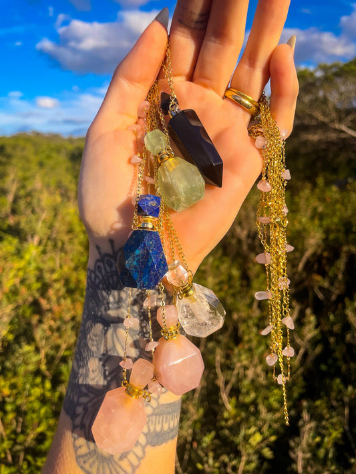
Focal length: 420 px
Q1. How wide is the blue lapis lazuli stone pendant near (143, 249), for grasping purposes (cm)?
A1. Roughly 1.9 cm.

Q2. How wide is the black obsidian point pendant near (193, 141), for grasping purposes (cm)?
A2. Roughly 1.7 cm.

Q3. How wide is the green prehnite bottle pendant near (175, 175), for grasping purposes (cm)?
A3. Roughly 2.1 cm.

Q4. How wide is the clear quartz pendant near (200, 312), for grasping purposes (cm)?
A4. Roughly 2.3 cm.

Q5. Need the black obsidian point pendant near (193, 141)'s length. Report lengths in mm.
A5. It's about 58 mm long.

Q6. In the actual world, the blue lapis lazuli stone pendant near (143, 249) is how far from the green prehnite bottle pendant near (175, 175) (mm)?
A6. Straight line: 43 mm.

